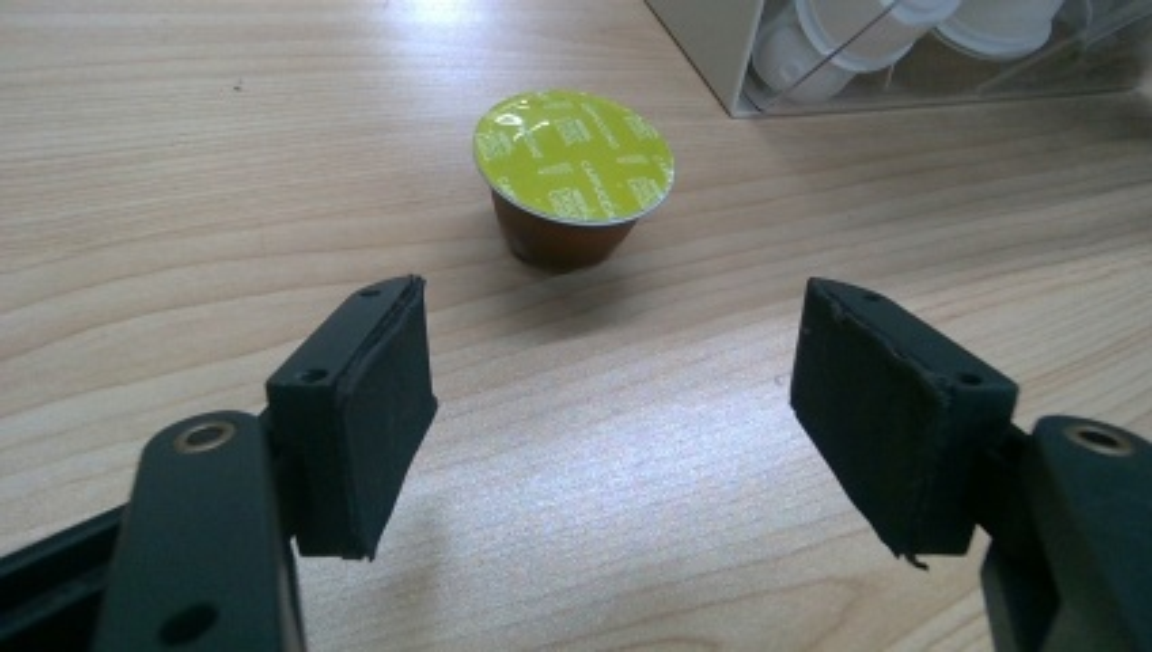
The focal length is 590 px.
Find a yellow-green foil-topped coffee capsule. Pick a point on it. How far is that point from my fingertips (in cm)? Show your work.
Where the fingertips would meet: pixel (602, 300), depth: about 10.8 cm
Yellow-green foil-topped coffee capsule: pixel (574, 156), depth: about 15.3 cm
Ahead = object depth - fingertip depth = 15.3 - 10.8 = 4.5 cm
Right of the fingertips: about -0.5 cm
Down from the fingertips: about -3.9 cm
Straight-line distance = sqrt(ahead^2 + right^2 + down^2) = sqrt(4.5^2 + (-0.5)^2 + (-3.9)^2) = 6.0 cm
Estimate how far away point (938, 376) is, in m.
0.073
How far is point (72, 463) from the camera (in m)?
0.125
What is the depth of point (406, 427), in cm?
9.2
